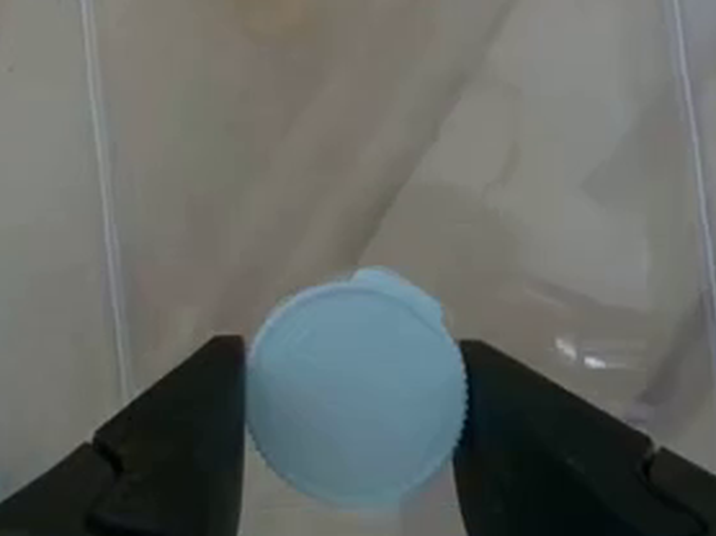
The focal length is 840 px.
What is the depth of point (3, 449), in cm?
18.0
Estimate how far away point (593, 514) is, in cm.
6.6
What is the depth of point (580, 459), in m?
0.072
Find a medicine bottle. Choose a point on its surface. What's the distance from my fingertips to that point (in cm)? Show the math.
Where the fingertips would meet: at (358, 388), depth ≈ 11.0 cm
Medicine bottle: at (354, 390), depth ≈ 9.1 cm
Ahead = object depth - fingertip depth = 9.1 - 11.0 = -1.9 cm
Right of the fingertips ≈ -0.2 cm
Down from the fingertips ≈ -0.3 cm
Total distance = √(ahead² + right² + down²) = √((-1.9)² + (-0.2)² + (-0.3)²) = 1.9 cm
